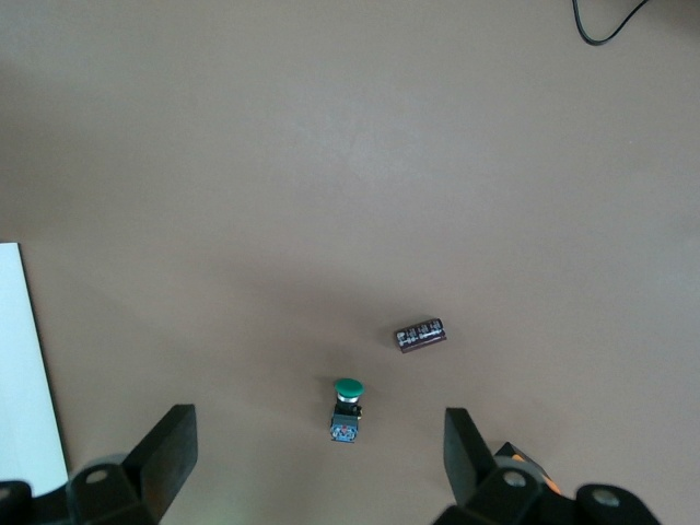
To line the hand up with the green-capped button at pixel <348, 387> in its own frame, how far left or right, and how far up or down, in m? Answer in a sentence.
The sideways and vertical offset from the gripper's axis to the green-capped button at pixel <348, 387> is 0.009 m right and 0.149 m down.
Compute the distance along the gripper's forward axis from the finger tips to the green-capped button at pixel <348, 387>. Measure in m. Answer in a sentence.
The approach depth from the fingertips to the green-capped button at pixel <348, 387> is about 0.383 m.
